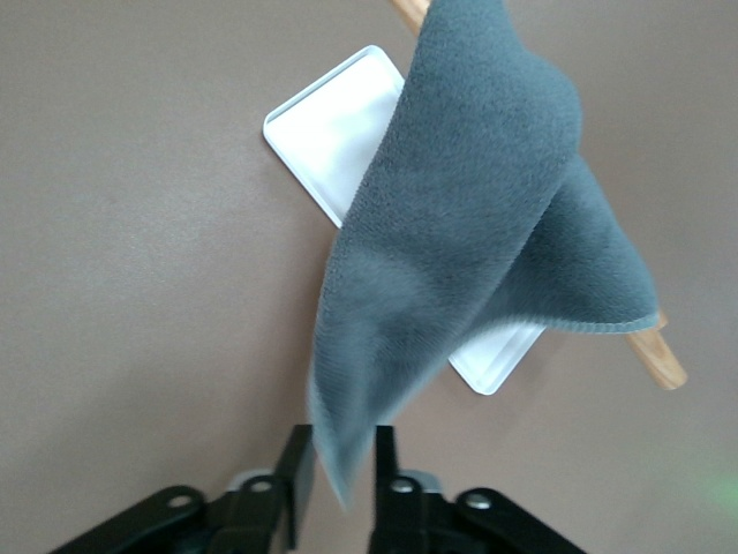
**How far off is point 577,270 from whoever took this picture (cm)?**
18.8 cm

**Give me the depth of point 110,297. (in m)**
0.238 m

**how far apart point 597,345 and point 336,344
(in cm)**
27.8 cm

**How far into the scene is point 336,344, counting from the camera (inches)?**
7.5 in

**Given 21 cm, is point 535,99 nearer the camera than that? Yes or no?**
Yes

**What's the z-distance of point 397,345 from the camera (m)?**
0.201 m

